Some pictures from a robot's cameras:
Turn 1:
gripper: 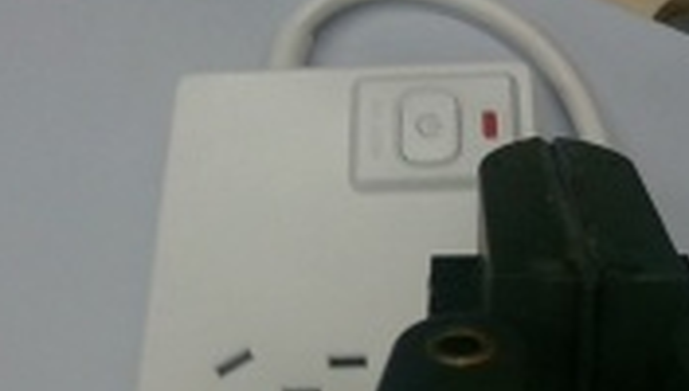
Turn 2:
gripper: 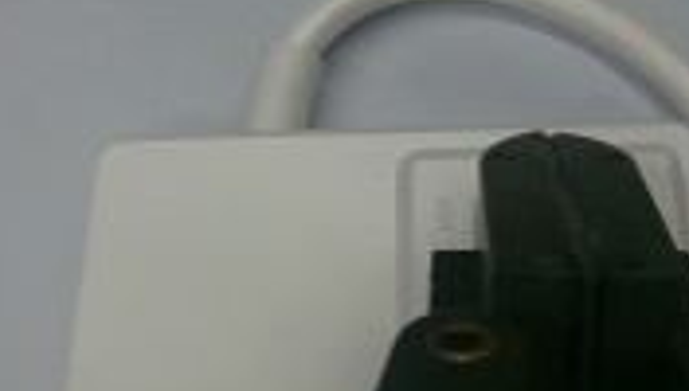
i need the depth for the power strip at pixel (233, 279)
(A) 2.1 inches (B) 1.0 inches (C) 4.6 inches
(C)
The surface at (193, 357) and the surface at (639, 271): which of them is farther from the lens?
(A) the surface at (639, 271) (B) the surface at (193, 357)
(B)
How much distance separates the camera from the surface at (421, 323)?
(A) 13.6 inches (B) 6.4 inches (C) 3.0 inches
(C)
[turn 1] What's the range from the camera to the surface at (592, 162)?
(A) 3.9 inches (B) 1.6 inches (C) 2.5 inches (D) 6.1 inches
(A)
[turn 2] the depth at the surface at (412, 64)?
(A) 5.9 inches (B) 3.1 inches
(A)
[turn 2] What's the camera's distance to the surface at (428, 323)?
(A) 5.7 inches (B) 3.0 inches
(B)
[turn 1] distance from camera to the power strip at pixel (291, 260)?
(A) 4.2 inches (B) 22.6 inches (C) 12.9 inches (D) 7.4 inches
(D)
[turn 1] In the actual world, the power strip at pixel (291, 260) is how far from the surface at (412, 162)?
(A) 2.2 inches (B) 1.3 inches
(B)
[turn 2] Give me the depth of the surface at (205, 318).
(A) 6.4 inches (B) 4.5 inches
(B)
